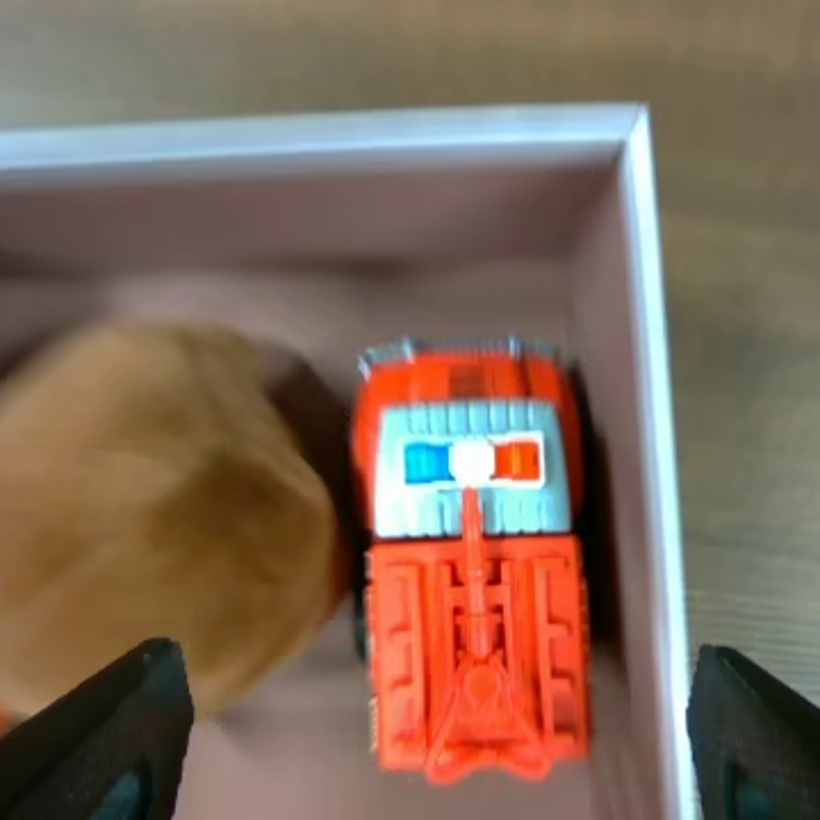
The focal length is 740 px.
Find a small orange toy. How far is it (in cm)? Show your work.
Position in the image: (468, 429)
Opposite edges: (462, 349), (482, 765)
Size in pixels = √((482 - 462)² + (765 - 349)²) = 416 px
Real size ≈ 9.0 cm
Distance from the camera = focal length · real size / size in pixels = 740 · 9.0 / 416 = 16.0 cm
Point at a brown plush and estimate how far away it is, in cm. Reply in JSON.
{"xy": [128, 525], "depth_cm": 13.8}
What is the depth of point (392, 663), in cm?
15.2
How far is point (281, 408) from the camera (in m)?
0.223
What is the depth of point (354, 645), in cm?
21.7
